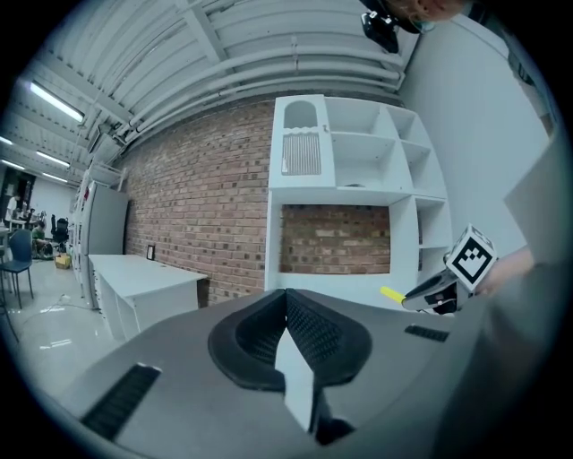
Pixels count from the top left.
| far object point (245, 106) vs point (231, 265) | point (245, 106) |
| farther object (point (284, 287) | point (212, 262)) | point (212, 262) |
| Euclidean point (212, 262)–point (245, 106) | 155.9 centimetres |
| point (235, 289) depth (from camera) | 90.4 centimetres |
